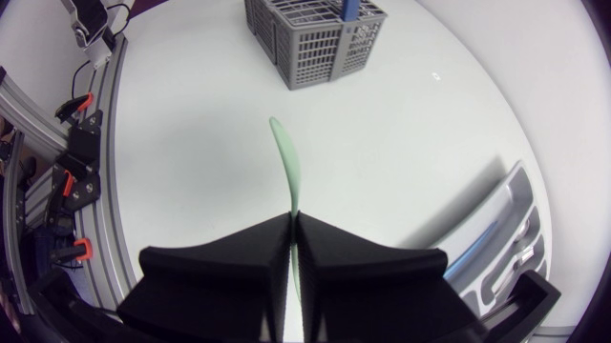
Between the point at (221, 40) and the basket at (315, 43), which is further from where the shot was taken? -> The point at (221, 40)
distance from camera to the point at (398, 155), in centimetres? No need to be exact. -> 29 centimetres
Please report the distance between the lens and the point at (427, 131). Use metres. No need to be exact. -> 0.30 metres
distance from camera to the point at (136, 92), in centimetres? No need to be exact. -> 31 centimetres
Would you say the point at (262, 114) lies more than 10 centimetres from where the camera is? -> Yes
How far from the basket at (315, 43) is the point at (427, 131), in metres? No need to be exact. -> 0.22 metres
